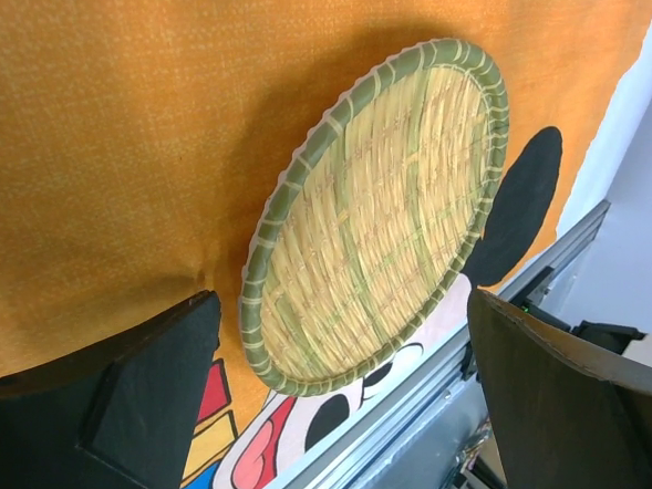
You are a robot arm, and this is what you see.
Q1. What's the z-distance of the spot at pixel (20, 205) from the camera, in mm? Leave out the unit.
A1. 105

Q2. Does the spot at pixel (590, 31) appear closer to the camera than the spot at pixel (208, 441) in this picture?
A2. No.

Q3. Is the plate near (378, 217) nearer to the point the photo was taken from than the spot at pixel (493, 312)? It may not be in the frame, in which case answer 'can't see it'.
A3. No.

